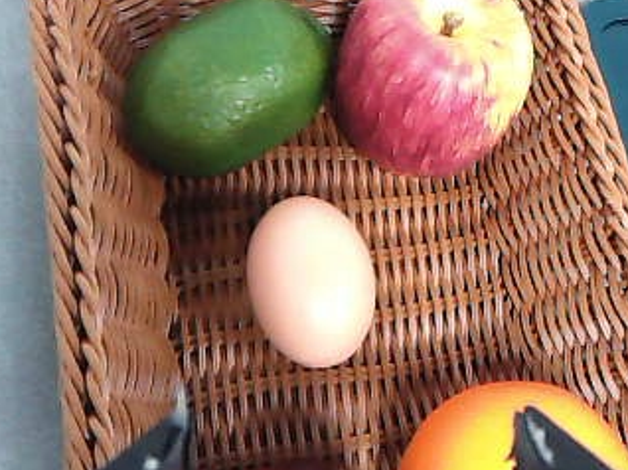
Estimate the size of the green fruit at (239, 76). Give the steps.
Physical size ≈ 7.9 cm
Opposite edges: (135, 146), (319, 24)
Size in pixels = √((319 − 135)² + (146 − 24)²) = 221 px
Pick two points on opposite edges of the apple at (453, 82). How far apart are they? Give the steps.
Physical size ≈ 6.6 cm
Opposite edges: (347, 29), (514, 113)
Size in pixels = √((514 − 347)² + (113 − 29)²) = 187 px
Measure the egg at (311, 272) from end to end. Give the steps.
Physical size ≈ 5.8 cm
Opposite edges: (311, 198), (311, 366)
Size in pixels = 366 − 198 = 168 px
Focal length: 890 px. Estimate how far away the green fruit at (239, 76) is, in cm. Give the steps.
Distance from the camera = focal length × physical size ÷ size in pixels = 890 × 7.9 ÷ 221 = 31.8 cm
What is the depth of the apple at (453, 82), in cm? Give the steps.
Distance from the camera = focal length × physical size ÷ size in pixels = 890 × 6.6 ÷ 187 = 31.4 cm
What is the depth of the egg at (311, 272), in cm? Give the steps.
Distance from the camera = focal length × physical size ÷ size in pixels = 890 × 5.8 ÷ 168 = 30.7 cm
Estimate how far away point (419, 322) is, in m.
0.341
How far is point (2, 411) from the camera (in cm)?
30.9
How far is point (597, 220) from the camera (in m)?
0.321
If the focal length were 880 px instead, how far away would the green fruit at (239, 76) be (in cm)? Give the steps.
Distance from the camera = focal length × physical size ÷ size in pixels = 880 × 7.9 ÷ 221 = 31.5 cm
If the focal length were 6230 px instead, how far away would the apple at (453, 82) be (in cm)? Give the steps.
Distance from the camera = focal length × physical size ÷ size in pixels = 6230 × 6.6 ÷ 187 = 219.9 cm
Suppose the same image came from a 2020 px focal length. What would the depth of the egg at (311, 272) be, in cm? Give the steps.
Distance from the camera = focal length × physical size ÷ size in pixels = 2020 × 5.8 ÷ 168 = 69.7 cm
